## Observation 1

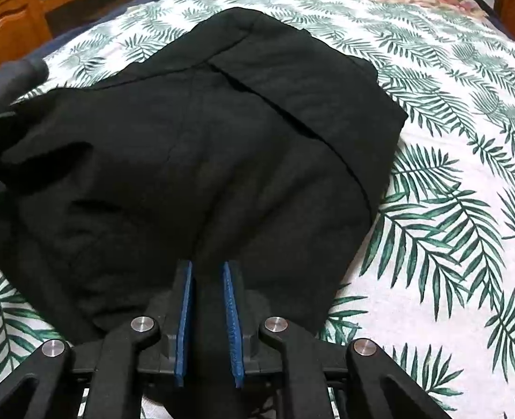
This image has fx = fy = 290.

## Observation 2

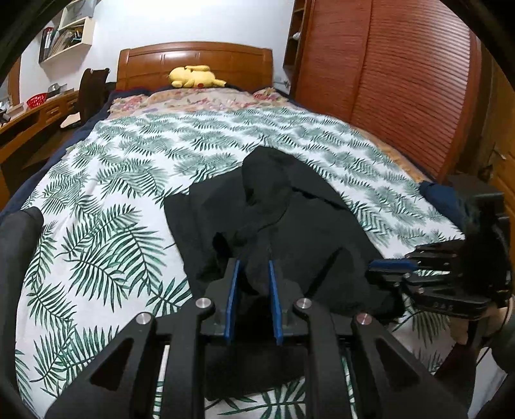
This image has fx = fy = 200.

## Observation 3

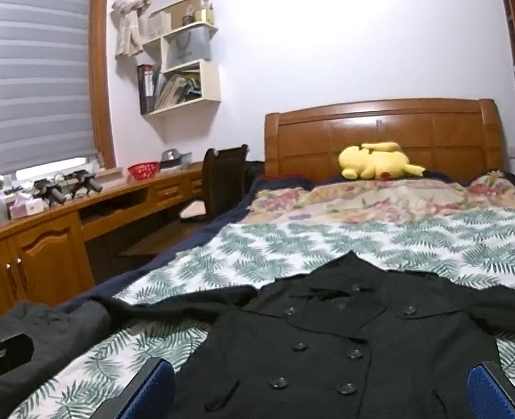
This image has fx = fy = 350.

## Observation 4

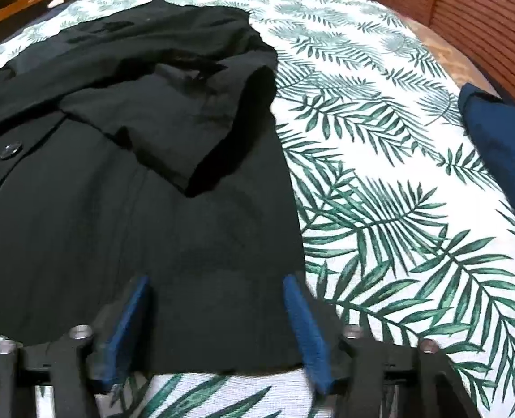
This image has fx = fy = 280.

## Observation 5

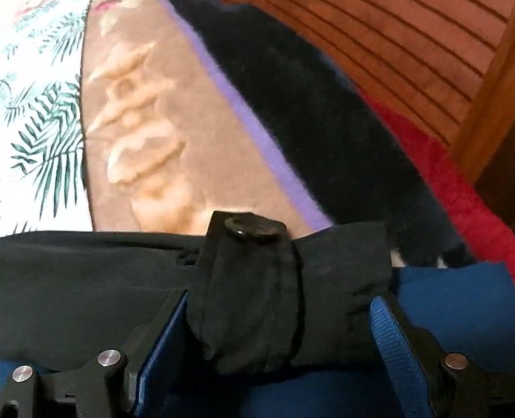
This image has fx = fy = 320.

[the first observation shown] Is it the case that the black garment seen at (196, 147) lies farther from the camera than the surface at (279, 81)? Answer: nope
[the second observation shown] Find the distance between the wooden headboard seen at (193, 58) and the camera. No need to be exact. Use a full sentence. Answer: In camera coordinates, the wooden headboard seen at (193, 58) has a depth of 128 cm.
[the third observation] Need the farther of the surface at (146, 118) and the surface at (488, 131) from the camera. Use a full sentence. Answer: Between the surface at (146, 118) and the surface at (488, 131), the more distant from the lens is the surface at (146, 118).
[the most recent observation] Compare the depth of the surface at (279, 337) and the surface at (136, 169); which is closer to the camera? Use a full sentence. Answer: Between the surface at (136, 169) and the surface at (279, 337), the nearer to the camera turns out to be the surface at (279, 337).
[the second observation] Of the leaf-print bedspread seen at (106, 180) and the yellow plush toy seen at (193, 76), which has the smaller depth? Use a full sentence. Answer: When the leaf-print bedspread seen at (106, 180) and the yellow plush toy seen at (193, 76) are compared by distance to the camera, the closer is the leaf-print bedspread.
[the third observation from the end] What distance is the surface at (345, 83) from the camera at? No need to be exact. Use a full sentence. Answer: The distance between the lens and the surface at (345, 83) is 210 cm.
